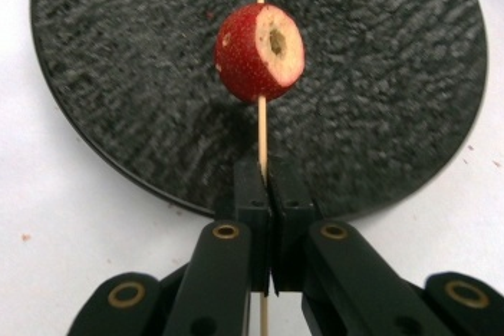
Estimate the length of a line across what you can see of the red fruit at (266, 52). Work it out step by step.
Real span ≈ 2.7 cm
Opposite edges: (216, 52), (303, 52)
Span in pixels = 303 − 216 = 87 px
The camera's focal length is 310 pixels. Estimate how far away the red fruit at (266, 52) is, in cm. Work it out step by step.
Depth = focal length × real span / span in pixels = 310 × 2.7 / 87 = 9.6 cm
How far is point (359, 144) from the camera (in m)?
0.135
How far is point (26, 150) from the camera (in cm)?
13.2
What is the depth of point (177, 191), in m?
0.112
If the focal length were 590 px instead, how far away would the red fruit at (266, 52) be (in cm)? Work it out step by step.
Depth = focal length × real span / span in pixels = 590 × 2.7 / 87 = 18.3 cm
